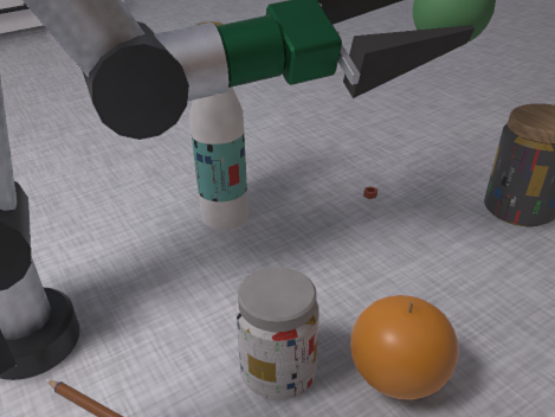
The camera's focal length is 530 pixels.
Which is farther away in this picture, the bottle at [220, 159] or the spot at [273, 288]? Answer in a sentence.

That would be the bottle at [220, 159].

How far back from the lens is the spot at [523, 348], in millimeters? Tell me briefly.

About 485 millimeters.

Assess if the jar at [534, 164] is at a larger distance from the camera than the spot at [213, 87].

yes

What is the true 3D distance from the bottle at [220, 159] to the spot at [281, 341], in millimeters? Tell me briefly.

Straight line: 257 millimeters.

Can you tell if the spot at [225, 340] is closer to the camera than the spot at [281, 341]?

no

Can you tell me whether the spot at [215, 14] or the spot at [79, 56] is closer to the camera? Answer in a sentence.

Pretty sure it's the spot at [79, 56].

